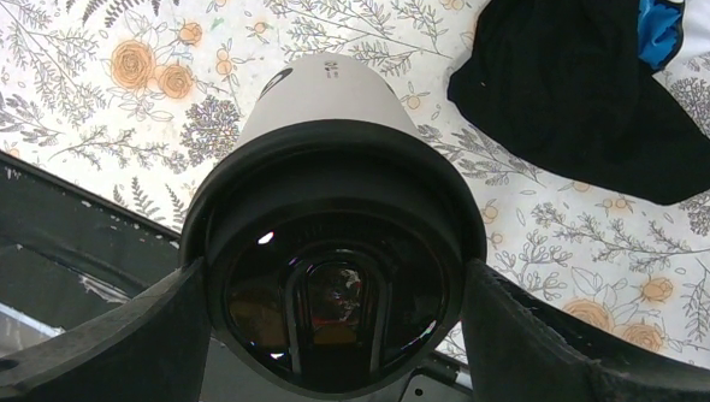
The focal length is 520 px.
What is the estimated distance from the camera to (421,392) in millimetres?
401

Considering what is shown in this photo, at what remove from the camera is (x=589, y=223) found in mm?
379

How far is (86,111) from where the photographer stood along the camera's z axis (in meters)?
0.432

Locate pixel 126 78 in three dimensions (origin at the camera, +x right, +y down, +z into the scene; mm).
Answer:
(-189, -101, 424)

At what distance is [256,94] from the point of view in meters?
0.408

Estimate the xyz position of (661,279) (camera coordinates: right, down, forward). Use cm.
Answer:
(21.9, 5.7, 37.6)

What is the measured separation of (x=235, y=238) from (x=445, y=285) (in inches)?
2.22

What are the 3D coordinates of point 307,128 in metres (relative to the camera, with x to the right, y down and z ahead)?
(-0.012, -0.018, 0.130)

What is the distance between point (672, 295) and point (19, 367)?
16.19 inches

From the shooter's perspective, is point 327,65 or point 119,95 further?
point 119,95

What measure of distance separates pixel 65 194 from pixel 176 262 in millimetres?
116

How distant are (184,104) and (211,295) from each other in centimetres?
31.4

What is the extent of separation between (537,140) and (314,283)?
0.274 meters

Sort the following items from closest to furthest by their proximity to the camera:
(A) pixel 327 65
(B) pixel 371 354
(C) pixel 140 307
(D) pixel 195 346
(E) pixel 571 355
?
(E) pixel 571 355 → (C) pixel 140 307 → (D) pixel 195 346 → (B) pixel 371 354 → (A) pixel 327 65

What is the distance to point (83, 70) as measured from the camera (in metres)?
0.429

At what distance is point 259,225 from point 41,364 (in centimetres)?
5.9

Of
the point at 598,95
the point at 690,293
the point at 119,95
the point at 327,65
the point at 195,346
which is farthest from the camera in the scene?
the point at 119,95

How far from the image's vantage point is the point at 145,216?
0.433 meters

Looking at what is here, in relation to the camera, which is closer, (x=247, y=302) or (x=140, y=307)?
(x=140, y=307)

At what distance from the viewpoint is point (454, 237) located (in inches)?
5.40

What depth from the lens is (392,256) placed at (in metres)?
0.134

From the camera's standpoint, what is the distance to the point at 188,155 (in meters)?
0.422
